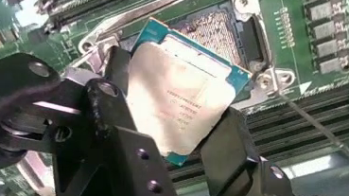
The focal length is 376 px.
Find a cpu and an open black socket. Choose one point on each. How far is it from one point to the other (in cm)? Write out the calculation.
Cpu: pixel (177, 102), depth: about 15.0 cm
Open black socket: pixel (224, 19), depth: about 18.7 cm
Gap across the image: about 5.0 cm
Depth gap = 18.7 - 15.0 = 3.7 cm
Distance = sqrt(gap across the image^2 + depth gap^2) = sqrt(5.0^2 + 3.7^2) = 6.2 cm
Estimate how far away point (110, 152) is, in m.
0.089
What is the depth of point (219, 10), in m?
0.185
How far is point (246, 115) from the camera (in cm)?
22.0
